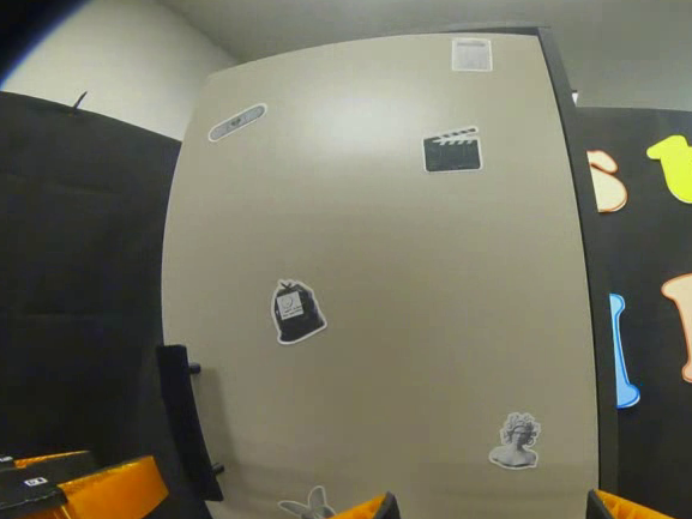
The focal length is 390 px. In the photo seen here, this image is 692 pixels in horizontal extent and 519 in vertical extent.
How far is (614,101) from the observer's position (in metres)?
0.972

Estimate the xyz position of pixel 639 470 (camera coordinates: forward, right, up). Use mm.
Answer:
(513, 596, -509)

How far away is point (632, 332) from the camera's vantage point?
657 millimetres

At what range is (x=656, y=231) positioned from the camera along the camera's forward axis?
2.388 ft

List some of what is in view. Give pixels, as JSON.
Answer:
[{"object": "handle", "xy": [187, 439]}]

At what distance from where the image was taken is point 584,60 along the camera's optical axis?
1081 millimetres

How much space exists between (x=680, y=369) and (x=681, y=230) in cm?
41.9

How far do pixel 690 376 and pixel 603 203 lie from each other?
561 mm

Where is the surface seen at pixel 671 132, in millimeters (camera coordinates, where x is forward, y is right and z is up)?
(827, 933, 532)

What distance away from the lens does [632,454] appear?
0.538 m

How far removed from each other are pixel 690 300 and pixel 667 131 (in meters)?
0.667

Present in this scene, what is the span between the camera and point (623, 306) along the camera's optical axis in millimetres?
695

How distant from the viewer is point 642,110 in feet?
2.990

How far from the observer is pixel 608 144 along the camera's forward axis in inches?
35.89

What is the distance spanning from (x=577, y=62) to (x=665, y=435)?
144.7 centimetres
